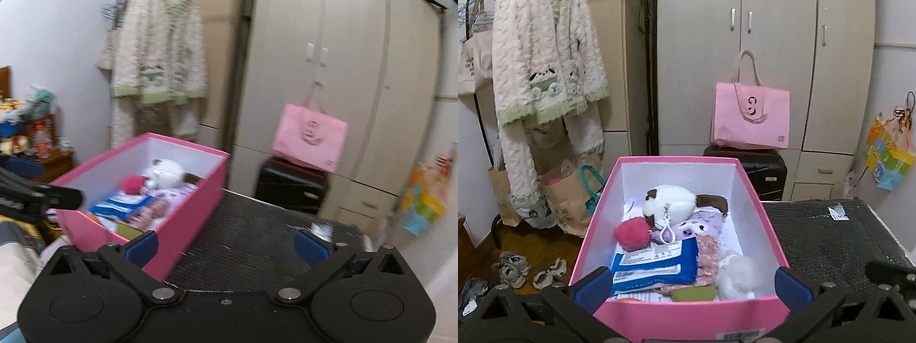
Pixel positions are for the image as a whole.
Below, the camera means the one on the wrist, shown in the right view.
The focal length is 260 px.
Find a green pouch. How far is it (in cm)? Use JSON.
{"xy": [695, 294], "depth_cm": 28.2}
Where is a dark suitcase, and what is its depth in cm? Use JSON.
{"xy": [764, 171], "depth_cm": 100.3}
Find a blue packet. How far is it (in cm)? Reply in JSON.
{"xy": [654, 269], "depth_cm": 31.1}
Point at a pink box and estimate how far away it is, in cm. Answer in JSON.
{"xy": [684, 319], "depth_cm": 20.8}
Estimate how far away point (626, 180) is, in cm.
44.0
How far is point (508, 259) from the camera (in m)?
1.101
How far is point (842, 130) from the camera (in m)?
1.120
